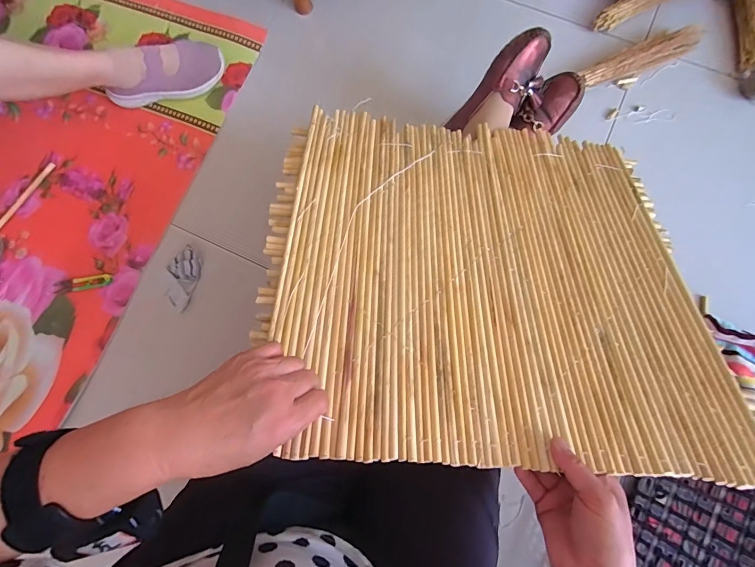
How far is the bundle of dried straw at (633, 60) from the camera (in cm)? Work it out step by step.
Endpoints: (584, 82), (702, 31)
Real span ≈ 27.0 cm
Span in pixels = √((702 − 584)² + (82 − 31)²) = 129 px
Focal length ≈ 370 px
Depth = focal length × real span / span in pixels = 370 × 27.0 / 129 = 77.4 cm
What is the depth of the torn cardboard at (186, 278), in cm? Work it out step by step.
Endpoints: (194, 247), (170, 303)
Real span ≈ 12.1 cm
Span in pixels = √((194 − 170)² + (303 − 247)²) = 61 px
Depth = focal length × real span / span in pixels = 370 × 12.1 / 61 = 73.4 cm
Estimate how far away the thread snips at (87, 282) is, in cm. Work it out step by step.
Endpoints: (55, 288), (113, 278)
Real span ≈ 11.5 cm
Span in pixels = √((113 − 55)² + (288 − 278)²) = 59 px
Depth = focal length × real span / span in pixels = 370 × 11.5 / 59 = 72.1 cm
